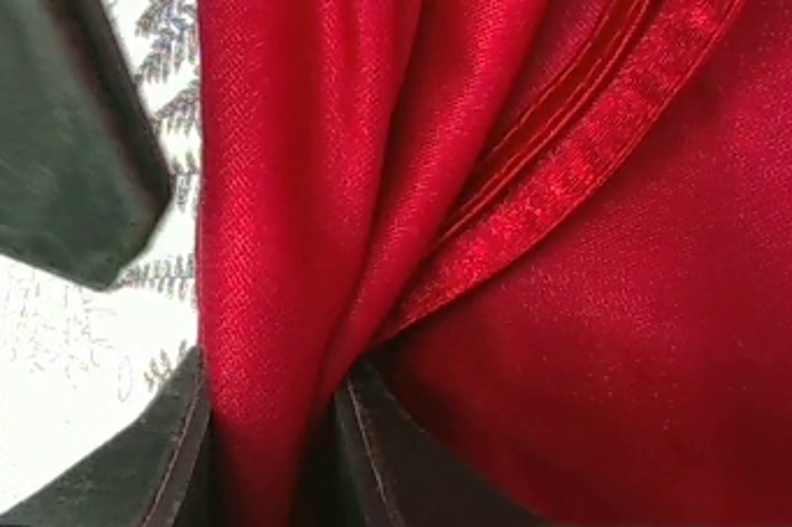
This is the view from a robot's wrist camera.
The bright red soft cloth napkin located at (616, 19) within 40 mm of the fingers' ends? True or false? false
